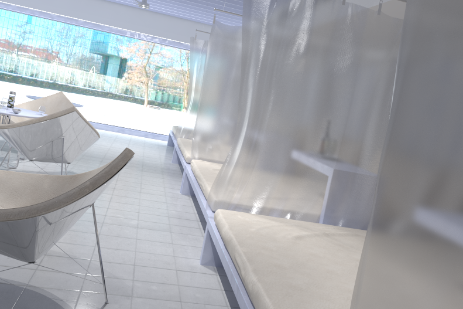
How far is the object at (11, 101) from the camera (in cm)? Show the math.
Endpoints: (12, 91), (10, 108)
Physical span: about 17.7 cm
Span in pixels = sqrt((12 - 10)^2 + (108 - 91)^2) = 17 px
Focal length: about 520 px
Distance from the camera = focal length * physical span / span in pixels = 520 * 17.7 / 17 = 541.4 cm
